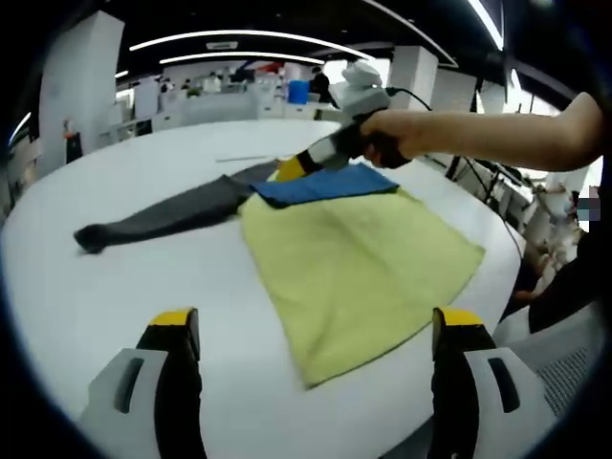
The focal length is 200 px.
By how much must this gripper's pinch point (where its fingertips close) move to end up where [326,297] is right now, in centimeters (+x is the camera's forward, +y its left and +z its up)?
(6.7, -1.4, -2.1)

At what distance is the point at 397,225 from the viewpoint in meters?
0.32

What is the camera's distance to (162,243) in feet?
0.69

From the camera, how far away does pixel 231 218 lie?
272mm

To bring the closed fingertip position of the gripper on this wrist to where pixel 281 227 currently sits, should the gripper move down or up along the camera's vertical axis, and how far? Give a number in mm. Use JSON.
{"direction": "up", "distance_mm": 48}

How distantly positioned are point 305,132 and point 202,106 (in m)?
0.61

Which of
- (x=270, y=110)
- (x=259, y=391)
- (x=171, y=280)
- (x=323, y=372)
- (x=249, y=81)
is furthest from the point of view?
(x=249, y=81)

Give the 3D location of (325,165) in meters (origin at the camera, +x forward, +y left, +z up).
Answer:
(0.262, -0.015, 0.079)

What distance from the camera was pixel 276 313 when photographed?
0.17 meters

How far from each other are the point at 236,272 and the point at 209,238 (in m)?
0.07

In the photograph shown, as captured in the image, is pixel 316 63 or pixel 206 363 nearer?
pixel 206 363

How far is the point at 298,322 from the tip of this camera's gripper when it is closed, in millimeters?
56

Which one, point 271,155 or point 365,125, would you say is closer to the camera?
point 365,125

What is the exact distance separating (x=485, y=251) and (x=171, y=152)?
0.84 metres

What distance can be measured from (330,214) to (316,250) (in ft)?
0.27

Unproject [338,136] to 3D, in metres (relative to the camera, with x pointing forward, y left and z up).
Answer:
(0.232, -0.029, 0.110)

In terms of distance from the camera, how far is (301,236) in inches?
10.24

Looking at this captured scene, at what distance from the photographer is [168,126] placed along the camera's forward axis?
158.3cm

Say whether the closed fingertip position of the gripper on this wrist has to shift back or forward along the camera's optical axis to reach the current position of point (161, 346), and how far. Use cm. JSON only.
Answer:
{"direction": "back", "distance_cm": 7.1}

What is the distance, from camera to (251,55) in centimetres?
416.7

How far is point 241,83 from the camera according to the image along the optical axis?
14.859 ft

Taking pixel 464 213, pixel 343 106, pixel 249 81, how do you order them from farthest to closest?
pixel 249 81 → pixel 464 213 → pixel 343 106

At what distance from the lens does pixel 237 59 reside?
161.81 inches

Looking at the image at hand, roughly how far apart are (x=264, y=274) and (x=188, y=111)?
1.07m

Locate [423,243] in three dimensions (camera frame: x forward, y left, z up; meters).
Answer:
(0.287, -0.171, -0.028)

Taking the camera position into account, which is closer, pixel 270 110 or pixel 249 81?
pixel 270 110

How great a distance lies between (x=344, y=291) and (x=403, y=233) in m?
0.15
